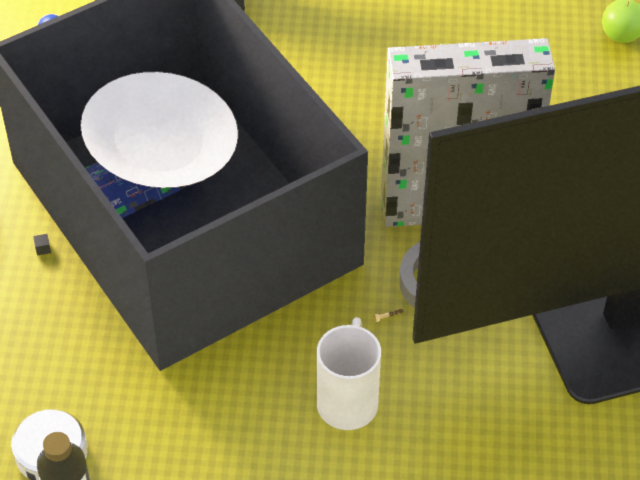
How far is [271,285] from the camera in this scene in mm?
2001

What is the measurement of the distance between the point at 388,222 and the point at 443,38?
35.8cm

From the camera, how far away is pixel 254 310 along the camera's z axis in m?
2.018

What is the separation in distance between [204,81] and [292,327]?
436 millimetres

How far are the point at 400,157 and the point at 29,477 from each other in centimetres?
59.1

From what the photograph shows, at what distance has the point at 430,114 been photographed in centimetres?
196.5

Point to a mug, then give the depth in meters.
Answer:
(348, 393), 1.877 meters

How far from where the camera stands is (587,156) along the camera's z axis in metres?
1.711

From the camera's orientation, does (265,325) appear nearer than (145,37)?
Yes

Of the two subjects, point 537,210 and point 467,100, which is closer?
point 537,210

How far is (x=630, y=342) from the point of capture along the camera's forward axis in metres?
2.007

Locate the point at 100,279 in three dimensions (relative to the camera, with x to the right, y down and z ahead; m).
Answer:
(-0.276, 0.050, 2.050)

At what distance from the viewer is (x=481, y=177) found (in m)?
1.685

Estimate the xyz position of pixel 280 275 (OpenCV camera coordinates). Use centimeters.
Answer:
(-4.8, 4.3, 199.7)

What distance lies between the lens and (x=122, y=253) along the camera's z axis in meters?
1.891

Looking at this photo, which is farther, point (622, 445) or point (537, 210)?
point (622, 445)

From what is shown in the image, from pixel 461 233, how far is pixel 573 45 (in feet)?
2.225

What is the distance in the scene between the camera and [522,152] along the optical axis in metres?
1.673

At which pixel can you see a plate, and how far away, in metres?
(159, 129), 2.072 metres
